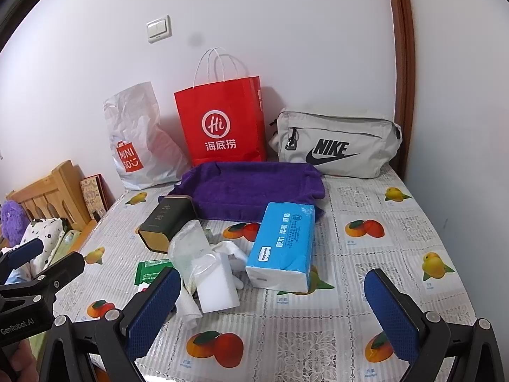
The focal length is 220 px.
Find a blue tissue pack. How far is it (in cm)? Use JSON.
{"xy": [278, 263], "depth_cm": 29.4}
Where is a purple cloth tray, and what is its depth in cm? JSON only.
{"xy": [236, 192], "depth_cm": 55.2}
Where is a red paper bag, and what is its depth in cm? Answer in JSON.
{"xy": [222, 120], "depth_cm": 55.4}
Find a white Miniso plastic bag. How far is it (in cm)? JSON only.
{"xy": [148, 158], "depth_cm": 53.9}
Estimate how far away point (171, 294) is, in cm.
9.1
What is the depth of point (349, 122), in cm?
52.9
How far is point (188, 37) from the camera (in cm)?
49.9
